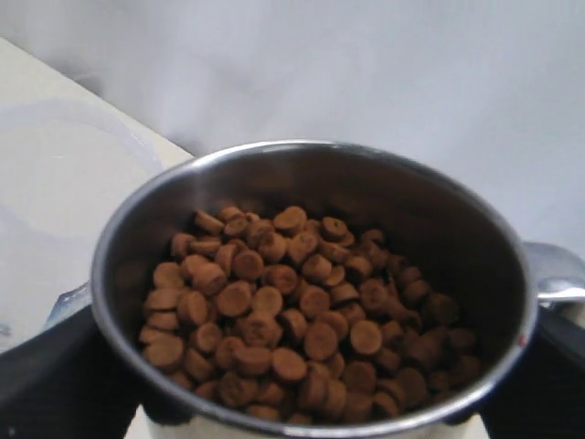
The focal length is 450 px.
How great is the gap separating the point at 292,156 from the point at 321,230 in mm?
21

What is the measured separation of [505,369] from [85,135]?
45.8 cm

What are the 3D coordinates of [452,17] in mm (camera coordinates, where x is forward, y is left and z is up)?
(353, -124, 143)

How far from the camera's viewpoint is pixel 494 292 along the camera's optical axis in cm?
9.7

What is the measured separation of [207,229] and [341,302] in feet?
0.128

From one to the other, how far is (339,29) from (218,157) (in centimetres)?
30.3

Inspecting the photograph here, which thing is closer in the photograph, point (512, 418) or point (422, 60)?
point (512, 418)

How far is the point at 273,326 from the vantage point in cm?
8.7

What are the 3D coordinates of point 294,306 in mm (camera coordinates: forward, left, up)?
(97, -1, -23)

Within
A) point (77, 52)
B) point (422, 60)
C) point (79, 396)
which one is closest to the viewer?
point (79, 396)

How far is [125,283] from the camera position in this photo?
96 mm

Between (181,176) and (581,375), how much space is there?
89mm

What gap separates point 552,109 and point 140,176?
0.380 meters

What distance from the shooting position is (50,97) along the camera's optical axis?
0.457m

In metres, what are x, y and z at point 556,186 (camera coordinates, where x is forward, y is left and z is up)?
(0.420, -0.244, 0.014)

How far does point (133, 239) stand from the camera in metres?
0.100

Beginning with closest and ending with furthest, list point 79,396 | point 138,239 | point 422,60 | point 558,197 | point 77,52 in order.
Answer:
1. point 79,396
2. point 138,239
3. point 422,60
4. point 558,197
5. point 77,52

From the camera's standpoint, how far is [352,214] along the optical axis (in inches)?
5.05

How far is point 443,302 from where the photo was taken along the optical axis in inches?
4.26

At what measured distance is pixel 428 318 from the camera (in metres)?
0.108

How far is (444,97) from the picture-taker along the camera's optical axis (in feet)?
1.293

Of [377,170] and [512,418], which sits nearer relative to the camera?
[512,418]

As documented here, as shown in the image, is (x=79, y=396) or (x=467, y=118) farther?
(x=467, y=118)
